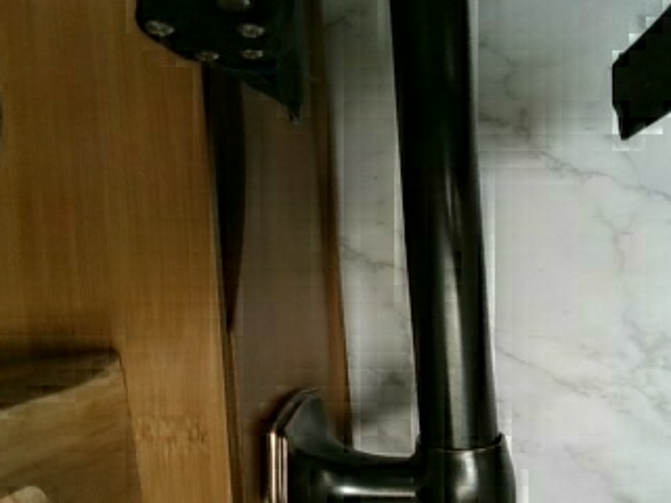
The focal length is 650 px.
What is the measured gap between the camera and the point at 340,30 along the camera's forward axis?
0.268 metres

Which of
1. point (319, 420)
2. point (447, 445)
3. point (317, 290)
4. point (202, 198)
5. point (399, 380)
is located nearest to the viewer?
point (202, 198)

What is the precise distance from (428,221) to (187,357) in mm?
73

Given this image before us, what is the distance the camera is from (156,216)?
0.146 metres

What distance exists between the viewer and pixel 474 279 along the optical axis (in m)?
0.177

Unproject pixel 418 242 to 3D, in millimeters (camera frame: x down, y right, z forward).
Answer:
(-3, 23, 178)

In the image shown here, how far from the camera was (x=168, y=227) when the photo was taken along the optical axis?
14.5cm

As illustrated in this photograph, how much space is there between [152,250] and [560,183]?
0.165 m

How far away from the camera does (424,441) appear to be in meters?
0.180

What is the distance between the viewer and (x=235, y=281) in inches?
6.13

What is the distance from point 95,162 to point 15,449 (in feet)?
0.214

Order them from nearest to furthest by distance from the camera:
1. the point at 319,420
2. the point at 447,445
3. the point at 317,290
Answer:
1. the point at 447,445
2. the point at 319,420
3. the point at 317,290

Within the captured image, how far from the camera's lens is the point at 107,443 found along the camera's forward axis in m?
0.139

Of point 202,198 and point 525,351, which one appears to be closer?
point 202,198

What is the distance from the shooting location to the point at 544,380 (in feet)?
0.824

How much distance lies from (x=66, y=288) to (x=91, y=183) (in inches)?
1.00

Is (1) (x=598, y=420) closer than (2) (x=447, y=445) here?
No

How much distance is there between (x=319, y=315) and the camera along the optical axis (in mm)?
235

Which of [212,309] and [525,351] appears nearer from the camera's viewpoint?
[212,309]

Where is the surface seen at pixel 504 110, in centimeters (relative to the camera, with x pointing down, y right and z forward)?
(-5.5, 6.5, 25.1)

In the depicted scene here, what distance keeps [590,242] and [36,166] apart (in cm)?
19.2

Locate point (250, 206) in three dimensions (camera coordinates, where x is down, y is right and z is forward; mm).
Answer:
(-12, -22, 170)

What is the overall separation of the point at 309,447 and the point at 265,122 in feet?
0.306
